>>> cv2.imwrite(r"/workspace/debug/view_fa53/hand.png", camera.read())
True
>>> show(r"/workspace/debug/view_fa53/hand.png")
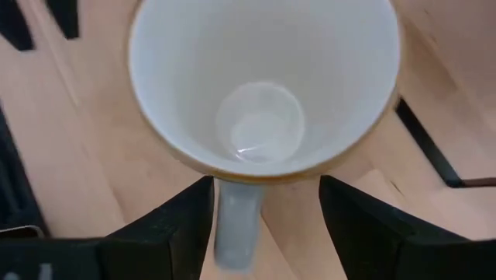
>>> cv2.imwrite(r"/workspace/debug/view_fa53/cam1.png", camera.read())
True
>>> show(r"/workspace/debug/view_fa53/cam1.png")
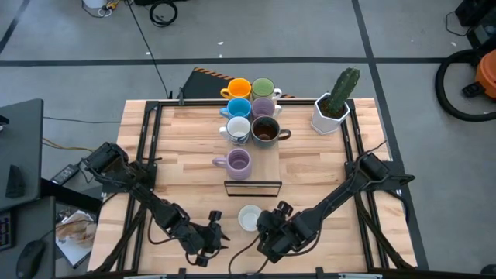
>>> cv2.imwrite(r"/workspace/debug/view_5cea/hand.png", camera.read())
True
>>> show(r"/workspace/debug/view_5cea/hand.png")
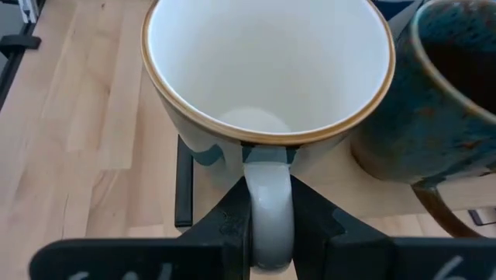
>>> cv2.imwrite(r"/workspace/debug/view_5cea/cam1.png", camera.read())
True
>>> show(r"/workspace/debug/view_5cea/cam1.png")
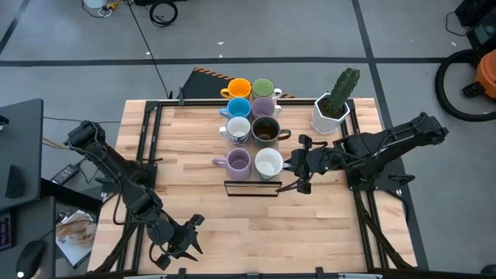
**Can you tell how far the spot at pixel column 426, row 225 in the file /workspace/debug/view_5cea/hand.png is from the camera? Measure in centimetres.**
about 35.3 centimeters

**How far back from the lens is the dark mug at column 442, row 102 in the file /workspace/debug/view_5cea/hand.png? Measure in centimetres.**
about 12.1 centimeters

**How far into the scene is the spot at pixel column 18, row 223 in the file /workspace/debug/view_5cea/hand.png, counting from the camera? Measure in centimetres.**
about 29.7 centimeters

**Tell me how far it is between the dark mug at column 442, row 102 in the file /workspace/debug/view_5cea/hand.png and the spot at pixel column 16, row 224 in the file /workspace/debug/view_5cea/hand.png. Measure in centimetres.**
about 42.7 centimeters

